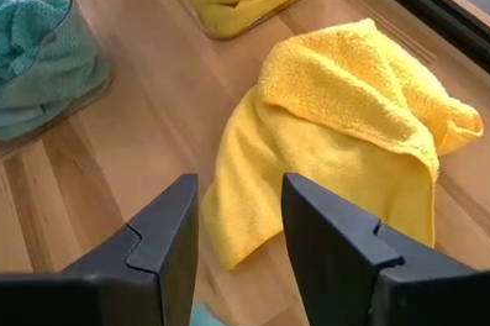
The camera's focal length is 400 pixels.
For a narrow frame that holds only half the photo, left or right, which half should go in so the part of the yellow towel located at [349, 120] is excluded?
Left

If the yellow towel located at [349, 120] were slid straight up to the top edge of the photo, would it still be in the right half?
Yes

